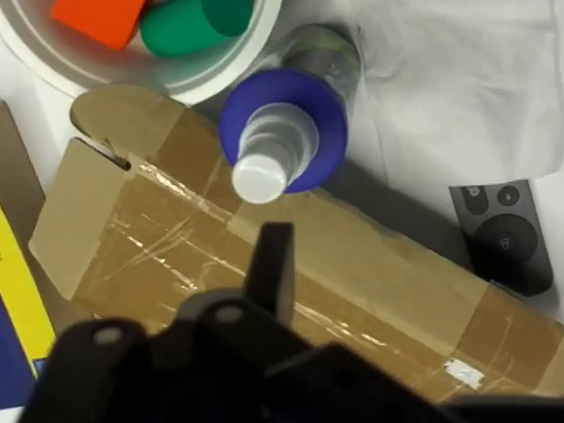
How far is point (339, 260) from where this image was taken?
351mm

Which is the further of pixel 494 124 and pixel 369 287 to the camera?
pixel 494 124

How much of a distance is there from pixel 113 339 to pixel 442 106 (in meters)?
0.305

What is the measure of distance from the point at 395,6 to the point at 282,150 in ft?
0.594

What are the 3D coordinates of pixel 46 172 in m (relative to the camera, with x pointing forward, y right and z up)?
(0.439, -0.148, 0.025)

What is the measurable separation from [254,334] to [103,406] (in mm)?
26

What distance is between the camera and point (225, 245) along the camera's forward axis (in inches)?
13.97

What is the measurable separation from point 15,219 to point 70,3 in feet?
0.447

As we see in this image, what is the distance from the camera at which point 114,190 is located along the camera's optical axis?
35.6 centimetres

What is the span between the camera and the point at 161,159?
13.42 inches

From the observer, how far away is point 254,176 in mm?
216

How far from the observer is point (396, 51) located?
14.71 inches

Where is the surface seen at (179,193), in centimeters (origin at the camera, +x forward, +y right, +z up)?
(34.6, -5.1, 0.9)

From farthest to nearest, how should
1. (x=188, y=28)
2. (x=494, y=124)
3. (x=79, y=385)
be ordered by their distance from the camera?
(x=494, y=124)
(x=188, y=28)
(x=79, y=385)

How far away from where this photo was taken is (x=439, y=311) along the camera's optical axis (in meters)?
0.358

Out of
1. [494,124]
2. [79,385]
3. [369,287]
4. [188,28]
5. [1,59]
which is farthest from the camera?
[1,59]

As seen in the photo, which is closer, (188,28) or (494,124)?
(188,28)

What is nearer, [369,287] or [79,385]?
[79,385]

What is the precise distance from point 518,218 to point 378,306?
4.42 inches

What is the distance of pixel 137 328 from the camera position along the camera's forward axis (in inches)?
4.50

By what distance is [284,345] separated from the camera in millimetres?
107

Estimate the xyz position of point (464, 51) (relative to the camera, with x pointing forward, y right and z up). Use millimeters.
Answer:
(365, 102, 90)
